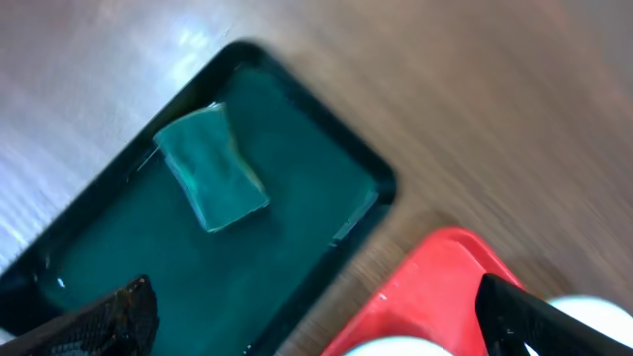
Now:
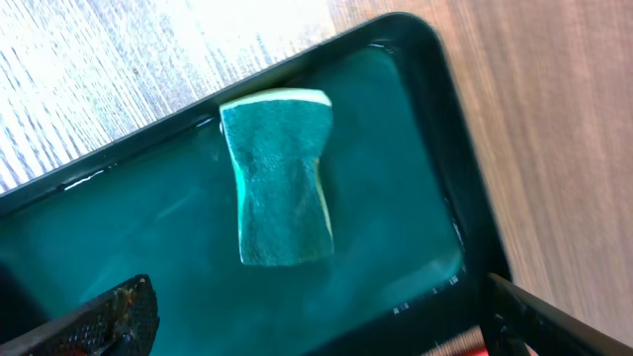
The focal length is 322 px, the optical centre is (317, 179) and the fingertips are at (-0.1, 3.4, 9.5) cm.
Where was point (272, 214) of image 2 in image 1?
[215, 189]
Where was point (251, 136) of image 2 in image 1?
[179, 144]
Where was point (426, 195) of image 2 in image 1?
[323, 144]
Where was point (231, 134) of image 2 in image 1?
[167, 148]
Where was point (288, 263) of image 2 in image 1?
[240, 217]
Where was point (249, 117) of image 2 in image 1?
[173, 133]
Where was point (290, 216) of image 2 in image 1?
[227, 186]
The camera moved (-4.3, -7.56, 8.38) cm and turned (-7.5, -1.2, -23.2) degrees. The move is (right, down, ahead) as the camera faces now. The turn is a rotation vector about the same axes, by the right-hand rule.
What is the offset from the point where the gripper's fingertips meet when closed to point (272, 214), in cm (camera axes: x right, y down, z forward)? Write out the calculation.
Match in image 1: (215, 189)
Lens distortion: small
Without the rotation = (215, 189) rotated by (7.5, 1.2, 23.2) degrees = (234, 108)
Parallax in y = 108 - 214 = -106 px
Pixels from centre = 108 - 179 = -71 px
Depth = (focal length * move down - pixels from centre * move ahead) / parallax = (322 * (-7.56) - (-71) * 8.38) / (-106) = (-2434.32 - (-594.98)) / (-106) = -1839.34 / (-106) = 17.4 cm
Right of the camera = (x - centre x) * depth / focal length = (272 - 317) * 17.4 / 322 = -2.4 cm
Down from the camera = (y - centre y) * depth / focal length = (214 - 179) * 17.4 / 322 = 1.9 cm
Offset = (right, down, depth) - fingertips = (-2.4, 1.9, 17.4) - (-0.1, 3.4, 9.5) = (-2.3, -1.5, 7.9) cm
Would the fingertips close on that exact spot? no
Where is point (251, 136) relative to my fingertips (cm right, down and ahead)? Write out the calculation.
Match in image 1: (179, 144)
Lens distortion: small
Without the rotation = (179, 144) rotated by (7.5, 1.2, 23.2) degrees = (216, 50)
Parallax in y = 50 - 136 = -86 px
Pixels from centre = 50 - 179 = -129 px
Depth = (focal length * move down - pixels from centre * move ahead) / parallax = (322 * (-7.56) - (-129) * 8.38) / (-86) = (-2434.32 - (-1081.02)) / (-86) = -1353.3 / (-86) = 15.7 cm
Right of the camera = (x - centre x) * depth / focal length = (251 - 317) * 15.7 / 322 = -3.2 cm
Down from the camera = (y - centre y) * depth / focal length = (136 - 179) * 15.7 / 322 = -2.1 cm
Offset = (right, down, depth) - fingertips = (-3.2, -2.1, 15.7) - (-0.1, 3.4, 9.5) = (-3.1, -5.5, 6.2) cm
Would the fingertips close on that exact spot? no
